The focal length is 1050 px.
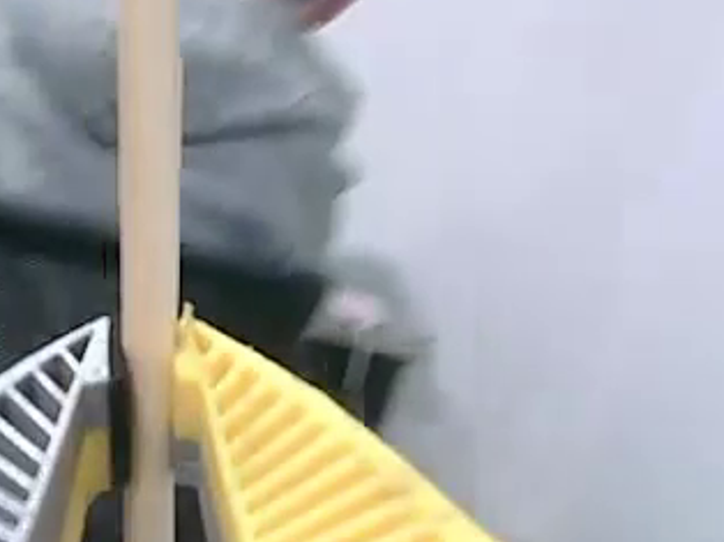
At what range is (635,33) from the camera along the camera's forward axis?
5.013 feet

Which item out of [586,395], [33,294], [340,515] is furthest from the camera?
[586,395]

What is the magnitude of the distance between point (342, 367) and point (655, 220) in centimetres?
46.1

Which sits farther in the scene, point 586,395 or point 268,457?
point 586,395

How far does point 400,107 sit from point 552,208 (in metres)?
0.287

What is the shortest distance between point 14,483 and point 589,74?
157.4cm

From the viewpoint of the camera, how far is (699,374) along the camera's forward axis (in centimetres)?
134.6

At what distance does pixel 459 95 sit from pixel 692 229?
0.552 m

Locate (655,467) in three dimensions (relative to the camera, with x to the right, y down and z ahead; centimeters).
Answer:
(35.1, 23.4, 139.3)

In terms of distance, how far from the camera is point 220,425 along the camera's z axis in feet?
0.365

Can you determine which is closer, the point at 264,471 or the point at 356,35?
the point at 264,471

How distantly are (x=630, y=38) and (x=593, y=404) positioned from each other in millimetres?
512

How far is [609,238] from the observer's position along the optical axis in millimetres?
1528

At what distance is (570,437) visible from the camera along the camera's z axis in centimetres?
155.6

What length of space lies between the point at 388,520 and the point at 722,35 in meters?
1.393

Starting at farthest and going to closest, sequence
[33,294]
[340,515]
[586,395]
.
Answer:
[586,395], [33,294], [340,515]

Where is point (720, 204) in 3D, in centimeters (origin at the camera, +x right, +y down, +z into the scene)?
(42.5, -8.5, 135.0)

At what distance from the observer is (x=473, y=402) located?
172.9 cm

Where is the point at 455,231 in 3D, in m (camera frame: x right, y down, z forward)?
(0.149, -0.065, 1.739)

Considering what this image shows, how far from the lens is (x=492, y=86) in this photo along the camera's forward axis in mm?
1716

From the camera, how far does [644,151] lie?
1490mm

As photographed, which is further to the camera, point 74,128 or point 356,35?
point 356,35

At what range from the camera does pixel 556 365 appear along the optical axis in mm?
1598
